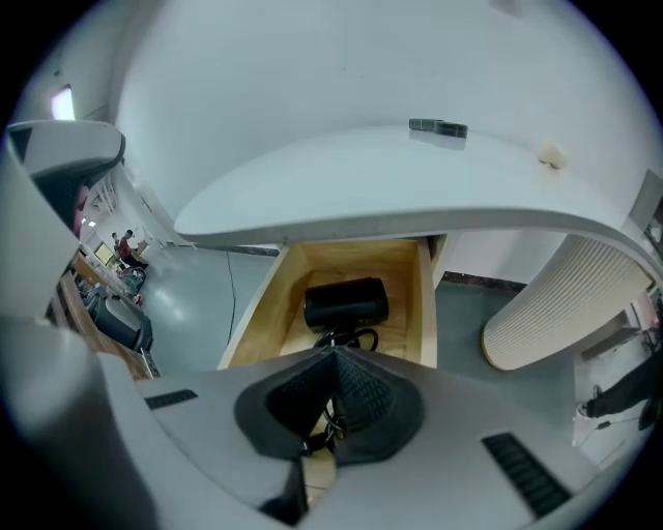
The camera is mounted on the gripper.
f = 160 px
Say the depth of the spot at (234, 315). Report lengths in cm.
Roughly 98.5 centimetres
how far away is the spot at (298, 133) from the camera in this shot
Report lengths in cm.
Roughly 49.3 centimetres
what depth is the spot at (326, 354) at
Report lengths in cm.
Roughly 9.0 centimetres
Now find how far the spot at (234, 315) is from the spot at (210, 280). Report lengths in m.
Roughly 0.581 metres
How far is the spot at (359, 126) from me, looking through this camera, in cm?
Roughly 42.0 centimetres
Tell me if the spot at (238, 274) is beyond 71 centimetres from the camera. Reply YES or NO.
YES
